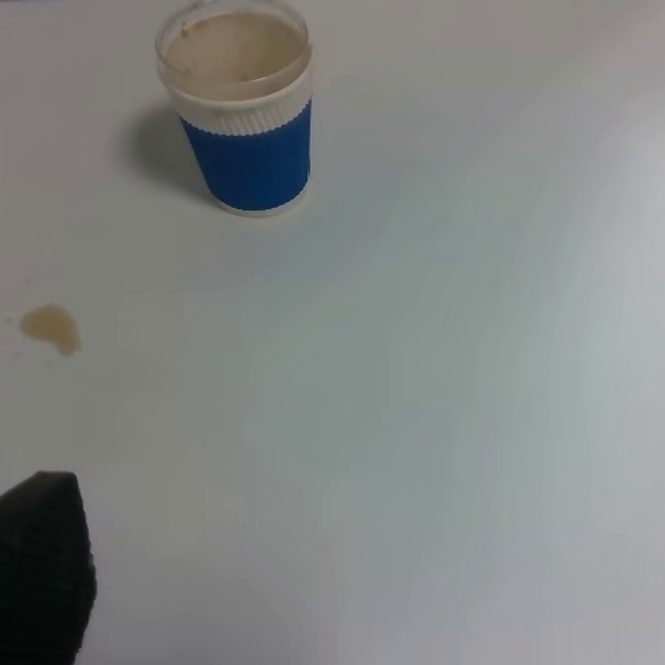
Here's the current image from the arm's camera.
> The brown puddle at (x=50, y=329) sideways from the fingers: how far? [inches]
7.2 inches to the left
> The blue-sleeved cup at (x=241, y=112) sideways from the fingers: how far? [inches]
3.4 inches to the left
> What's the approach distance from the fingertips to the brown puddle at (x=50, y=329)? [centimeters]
approximately 28.2 centimeters
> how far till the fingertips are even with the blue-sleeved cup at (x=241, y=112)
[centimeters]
approximately 30.9 centimeters
